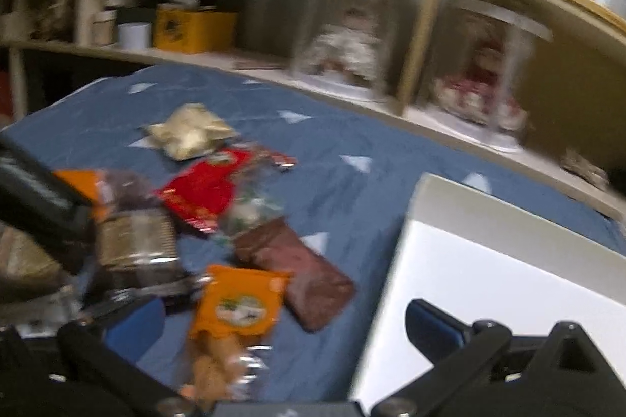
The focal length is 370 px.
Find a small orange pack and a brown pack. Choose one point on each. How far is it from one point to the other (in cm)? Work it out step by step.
Small orange pack: at (237, 316), depth: about 20.8 cm
Brown pack: at (297, 271), depth: about 26.2 cm
Offset across the image: about 4.0 cm
Depth offset = 26.2 - 20.8 = 5.4 cm
Total distance = sqrt(offset across the image^2 + depth offset^2) = sqrt(4.0^2 + 5.4^2) = 6.7 cm
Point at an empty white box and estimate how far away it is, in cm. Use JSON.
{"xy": [513, 291], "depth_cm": 28.6}
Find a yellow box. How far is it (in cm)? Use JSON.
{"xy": [191, 29], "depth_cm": 65.7}
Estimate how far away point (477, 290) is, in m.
0.284
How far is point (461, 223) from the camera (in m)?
0.331
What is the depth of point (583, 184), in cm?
49.4
